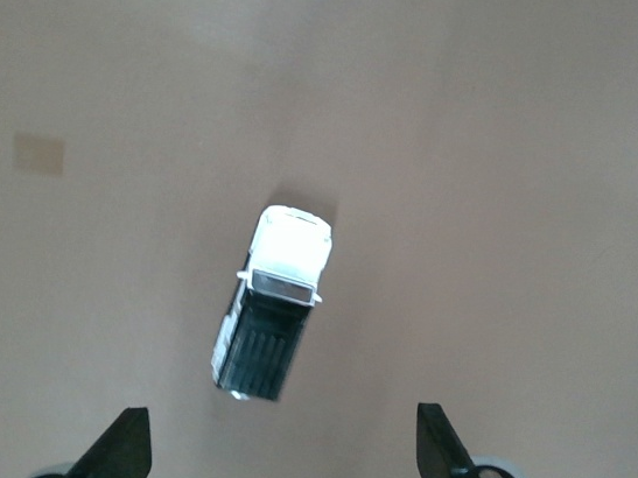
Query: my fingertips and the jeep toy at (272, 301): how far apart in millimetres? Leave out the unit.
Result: 127
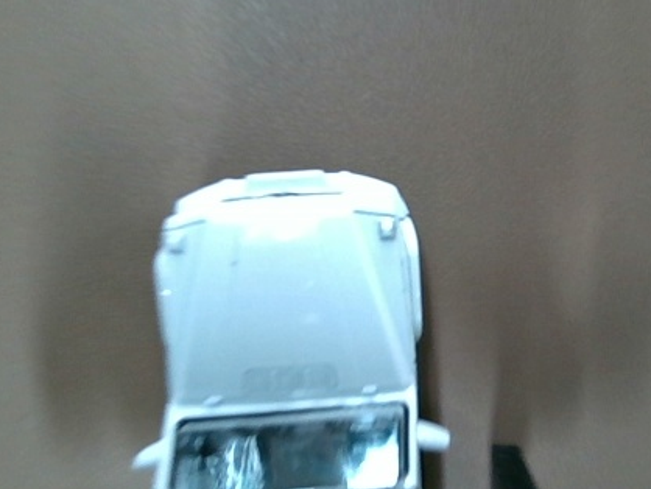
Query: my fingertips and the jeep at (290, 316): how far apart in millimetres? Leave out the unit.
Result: 71
